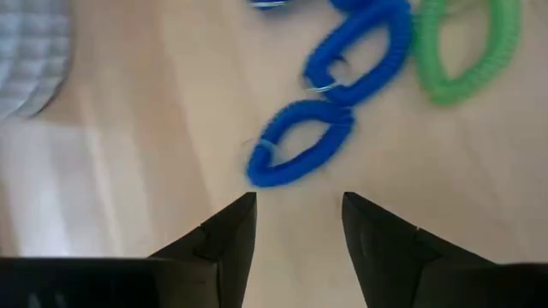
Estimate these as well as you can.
Prompt: Sighting down the gripper, is the light green spring keychain at column 448, row 90 within 0.03 meters of that line? (yes/no)
Response: No.

Prompt: Sighting down the gripper, is the blue coiled plastic spring keychain at column 320, row 112 within 0.01 meters of that line? (yes/no)
Response: No.

Prompt: How far past the fingertips, in the pointing direction, is the light green spring keychain at column 448, row 90? [m] Tell me briefly.
Response: Roughly 0.026 meters ahead of the tips.

